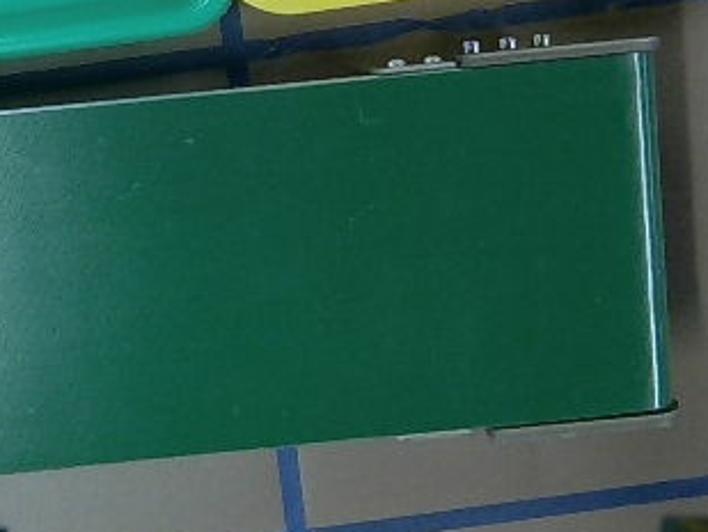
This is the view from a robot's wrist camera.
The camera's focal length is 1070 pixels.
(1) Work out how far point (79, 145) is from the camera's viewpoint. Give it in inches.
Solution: Looks like 16.4 inches.
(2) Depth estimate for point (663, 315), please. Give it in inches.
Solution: It's roughly 18.0 inches from the lens.
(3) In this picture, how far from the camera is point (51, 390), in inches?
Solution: Approximately 17.2 inches.
